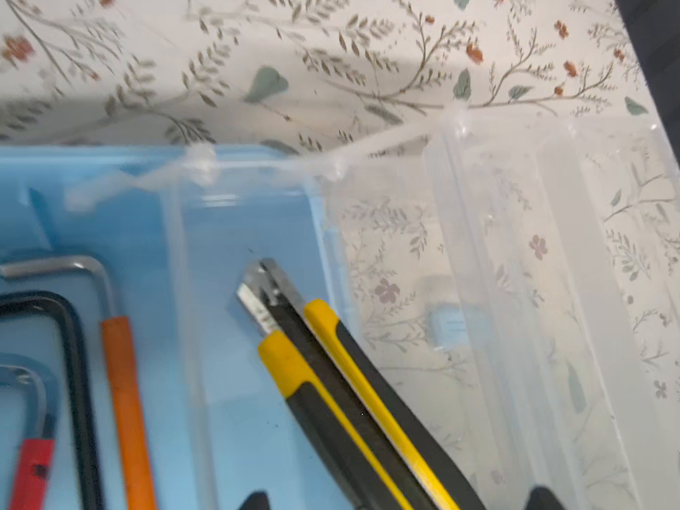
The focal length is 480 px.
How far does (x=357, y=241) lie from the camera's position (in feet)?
0.929

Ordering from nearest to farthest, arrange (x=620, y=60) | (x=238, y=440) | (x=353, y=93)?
(x=238, y=440) → (x=353, y=93) → (x=620, y=60)

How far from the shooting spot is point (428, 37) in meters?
0.352

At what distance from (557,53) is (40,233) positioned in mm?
399

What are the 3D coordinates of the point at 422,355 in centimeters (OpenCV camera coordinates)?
(4.9, 5.4, 27.7)

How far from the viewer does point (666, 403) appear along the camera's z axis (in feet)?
1.097

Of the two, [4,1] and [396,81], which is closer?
[4,1]

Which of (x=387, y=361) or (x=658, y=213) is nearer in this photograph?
(x=387, y=361)

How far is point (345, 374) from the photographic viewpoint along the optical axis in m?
0.170

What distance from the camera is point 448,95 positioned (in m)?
0.342

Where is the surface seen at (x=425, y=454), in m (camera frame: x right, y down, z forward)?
(0.031, 0.064, 0.168)

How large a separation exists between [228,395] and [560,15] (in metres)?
0.414

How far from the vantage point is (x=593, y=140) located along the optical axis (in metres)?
0.388

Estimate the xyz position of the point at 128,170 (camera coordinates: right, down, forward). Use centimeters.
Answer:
(-7.3, -2.8, 18.0)

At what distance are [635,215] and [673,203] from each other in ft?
0.192

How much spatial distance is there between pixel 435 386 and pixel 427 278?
5.9cm

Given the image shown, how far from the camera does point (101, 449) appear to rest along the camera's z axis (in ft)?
0.699

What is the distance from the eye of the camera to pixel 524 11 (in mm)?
402

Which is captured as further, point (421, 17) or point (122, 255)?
point (421, 17)

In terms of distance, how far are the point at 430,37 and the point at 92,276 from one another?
268 mm

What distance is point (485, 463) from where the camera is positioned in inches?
10.69

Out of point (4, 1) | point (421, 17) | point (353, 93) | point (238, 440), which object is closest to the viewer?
point (238, 440)

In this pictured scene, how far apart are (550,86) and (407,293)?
23.1 cm
